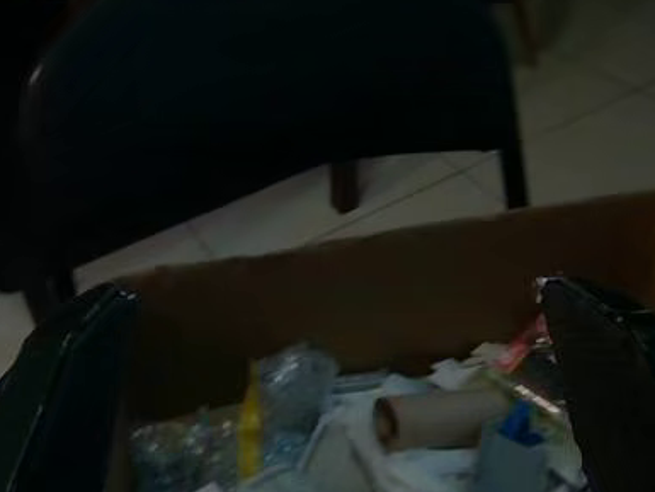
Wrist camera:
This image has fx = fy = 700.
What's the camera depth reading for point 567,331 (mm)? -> 105 mm
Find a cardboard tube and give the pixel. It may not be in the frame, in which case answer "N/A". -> 431,419
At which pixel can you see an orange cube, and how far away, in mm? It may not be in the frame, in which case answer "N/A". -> N/A
